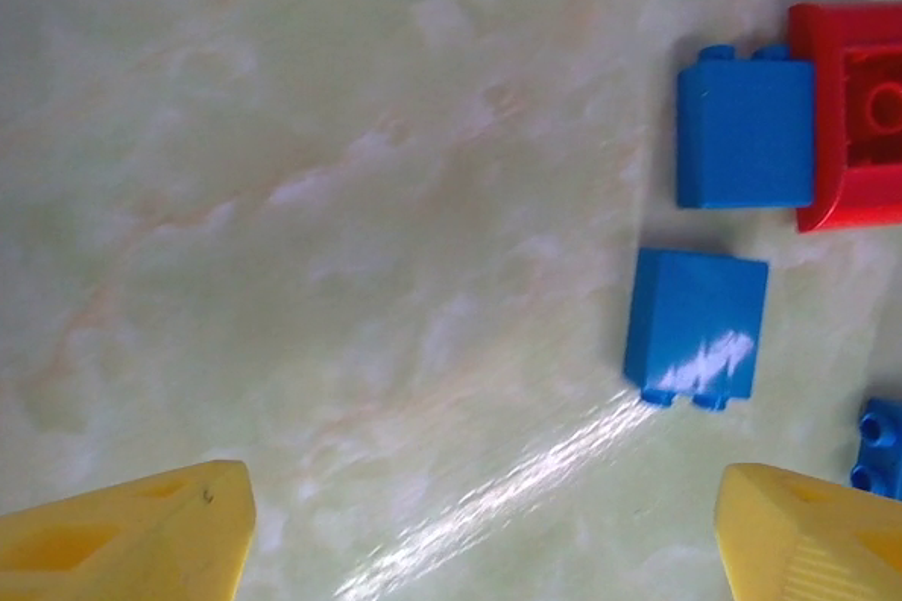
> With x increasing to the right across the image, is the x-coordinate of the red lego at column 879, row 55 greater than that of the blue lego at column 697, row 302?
yes
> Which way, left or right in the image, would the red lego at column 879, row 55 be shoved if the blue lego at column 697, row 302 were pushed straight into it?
right
